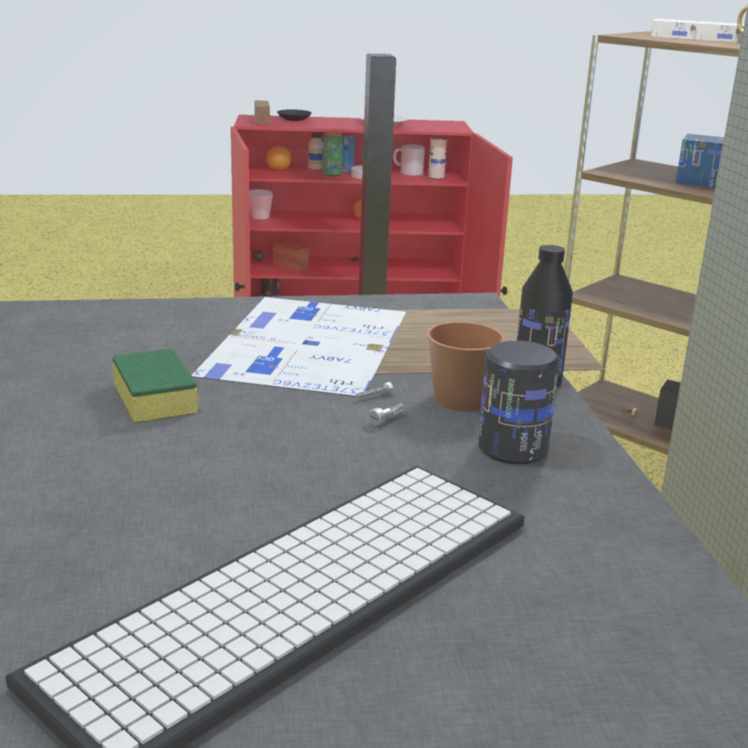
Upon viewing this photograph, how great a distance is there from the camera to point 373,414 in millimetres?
1073

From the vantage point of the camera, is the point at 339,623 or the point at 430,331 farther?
the point at 430,331

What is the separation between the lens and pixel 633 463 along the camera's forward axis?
3.350 ft

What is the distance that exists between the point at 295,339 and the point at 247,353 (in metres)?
0.08

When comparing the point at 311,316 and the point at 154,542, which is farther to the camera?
the point at 311,316

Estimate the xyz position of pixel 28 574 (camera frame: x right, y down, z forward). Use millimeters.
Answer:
(-283, 164, 807)

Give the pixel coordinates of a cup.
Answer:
(460, 364)

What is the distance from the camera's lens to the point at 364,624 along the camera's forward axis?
0.75m

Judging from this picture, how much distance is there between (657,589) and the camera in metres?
0.82

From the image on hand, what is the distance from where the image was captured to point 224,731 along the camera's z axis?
2.149ft

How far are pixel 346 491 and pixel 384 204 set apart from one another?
2014mm

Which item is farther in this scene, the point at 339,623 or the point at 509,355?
the point at 509,355

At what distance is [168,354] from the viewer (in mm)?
1145

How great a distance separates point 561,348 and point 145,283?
3.26 m

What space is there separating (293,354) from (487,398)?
335 mm

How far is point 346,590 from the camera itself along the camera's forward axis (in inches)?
30.49

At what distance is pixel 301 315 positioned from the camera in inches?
54.48

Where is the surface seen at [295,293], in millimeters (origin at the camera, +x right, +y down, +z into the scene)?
(-283, -289, 3542)
